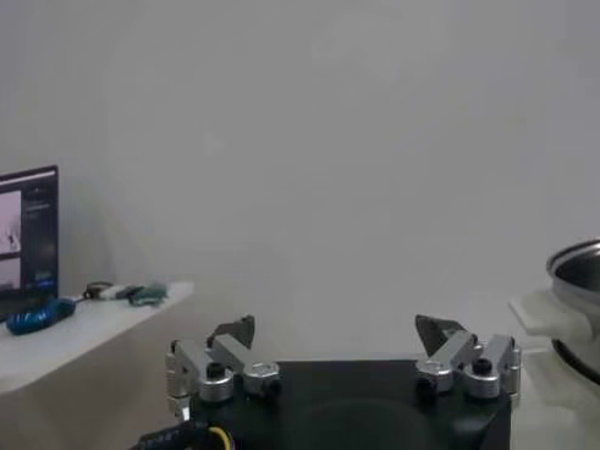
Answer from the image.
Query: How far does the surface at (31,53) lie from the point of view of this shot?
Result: ~85.3 cm
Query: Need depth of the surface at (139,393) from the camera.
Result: ~87.7 cm
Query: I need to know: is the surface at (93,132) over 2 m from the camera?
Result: no
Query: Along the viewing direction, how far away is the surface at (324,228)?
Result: ~74.0 cm
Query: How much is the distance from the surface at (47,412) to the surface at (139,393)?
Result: ~26.1 cm
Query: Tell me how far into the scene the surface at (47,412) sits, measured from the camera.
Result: ~94.5 cm
